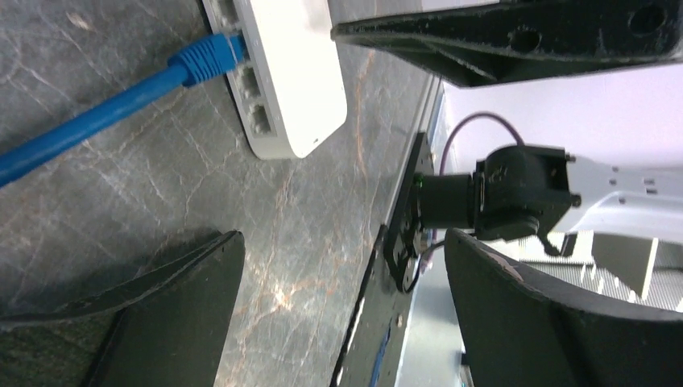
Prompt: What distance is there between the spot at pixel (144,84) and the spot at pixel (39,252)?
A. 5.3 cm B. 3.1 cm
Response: A. 5.3 cm

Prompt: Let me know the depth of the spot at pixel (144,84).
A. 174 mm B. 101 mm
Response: B. 101 mm

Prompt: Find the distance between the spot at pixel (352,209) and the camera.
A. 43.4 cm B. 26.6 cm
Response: B. 26.6 cm

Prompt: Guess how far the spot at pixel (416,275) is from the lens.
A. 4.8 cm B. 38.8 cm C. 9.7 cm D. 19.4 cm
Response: B. 38.8 cm

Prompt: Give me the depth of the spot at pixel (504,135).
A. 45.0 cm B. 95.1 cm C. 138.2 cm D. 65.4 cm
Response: D. 65.4 cm

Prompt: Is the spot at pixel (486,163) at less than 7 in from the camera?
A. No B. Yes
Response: A. No

